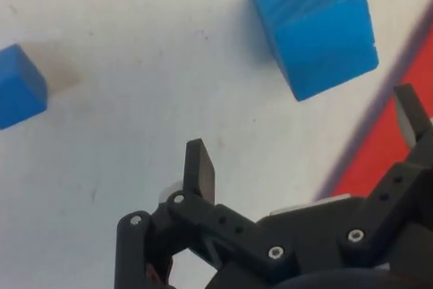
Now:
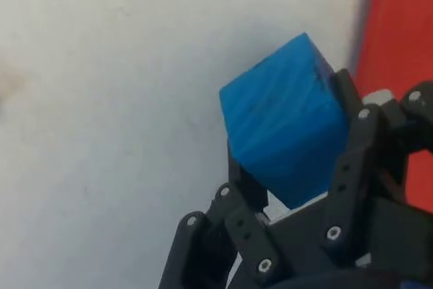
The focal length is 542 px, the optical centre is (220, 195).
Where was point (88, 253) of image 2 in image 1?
[66, 254]
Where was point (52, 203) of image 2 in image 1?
[52, 201]
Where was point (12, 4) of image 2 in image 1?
[101, 4]
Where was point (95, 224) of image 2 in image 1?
[87, 225]
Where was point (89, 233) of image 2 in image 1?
[78, 233]
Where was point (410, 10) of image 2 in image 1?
[427, 79]
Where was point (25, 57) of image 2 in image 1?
[91, 56]
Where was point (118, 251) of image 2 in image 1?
[98, 254]
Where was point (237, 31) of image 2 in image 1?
hidden
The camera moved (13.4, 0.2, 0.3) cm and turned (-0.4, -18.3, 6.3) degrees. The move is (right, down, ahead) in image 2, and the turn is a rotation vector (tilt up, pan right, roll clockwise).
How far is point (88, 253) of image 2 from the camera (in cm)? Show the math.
Same point in image 1: (66, 254)
Lens distortion: small
With the camera's turn undone = (66, 254) rotated by (0.4, 18.3, -6.3) degrees = (250, 255)
Disparity in x = 250 - 88 = 162 px
Pixels from centre = 250 - 220 = 30 px
Depth = (focal length × move right - pixels from centre × move ahead) / disparity = (542 × 13.4 - 30 × 0.3) / 162 = (7262.8 - 9) / 162 = 7253.8 / 162 = 44.8 cm
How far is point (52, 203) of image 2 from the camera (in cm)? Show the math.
Same point in image 1: (52, 201)
Lens distortion: small
With the camera's turn undone = (52, 201) rotated by (0.4, 18.3, -6.3) degrees = (231, 205)
Disparity in x = 231 - 52 = 179 px
Pixels from centre = 231 - 220 = 11 px
Depth = (focal length × move right - pixels from centre × move ahead) / disparity = (542 × 13.4 - 11 × 0.3) / 179 = (7262.8 - 3.3) / 179 = 7259.5 / 179 = 40.6 cm
